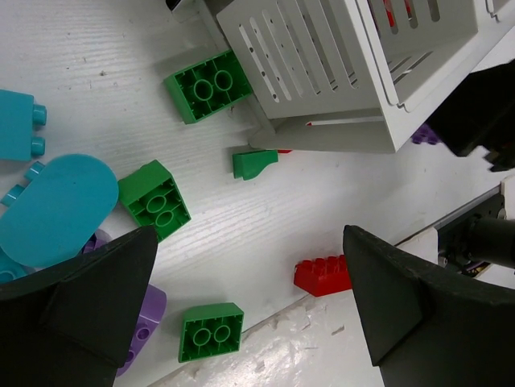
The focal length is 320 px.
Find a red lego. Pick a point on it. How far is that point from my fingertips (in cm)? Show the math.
Where the fingertips would meet: pixel (247, 232), depth ≈ 14.9 cm
Red lego: pixel (323, 274), depth ≈ 27.3 cm
Ahead = object depth - fingertip depth = 27.3 - 14.9 = 12.4 cm
Right of the fingertips ≈ 6.1 cm
Down from the fingertips ≈ 5.0 cm
Distance = sqrt(ahead^2 + right^2 + down^2) = sqrt(12.4^2 + 6.1^2 + 5.0^2) = 14.7 cm
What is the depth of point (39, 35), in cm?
17.0
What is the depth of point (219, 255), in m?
0.25
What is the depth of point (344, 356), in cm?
34.1
